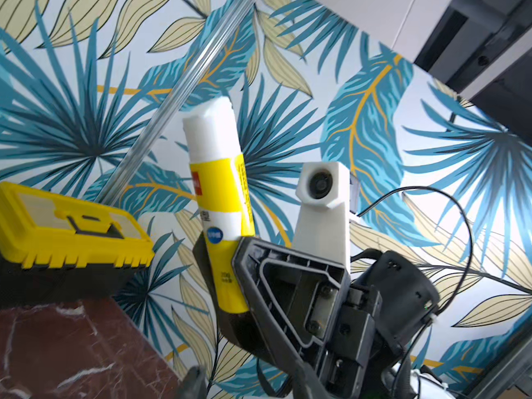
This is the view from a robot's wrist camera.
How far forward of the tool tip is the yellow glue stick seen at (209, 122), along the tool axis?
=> about 0.056 m
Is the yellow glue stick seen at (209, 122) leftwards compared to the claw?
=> yes
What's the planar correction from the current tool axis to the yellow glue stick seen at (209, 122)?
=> left by 0.016 m, up by 0.070 m
